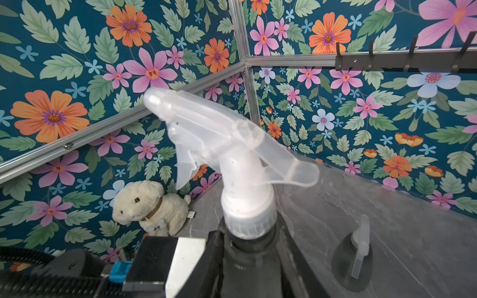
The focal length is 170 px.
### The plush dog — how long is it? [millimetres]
roughly 231 mm

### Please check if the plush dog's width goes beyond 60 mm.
yes

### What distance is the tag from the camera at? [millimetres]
roughly 547 mm

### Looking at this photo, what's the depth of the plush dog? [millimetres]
roughly 534 mm

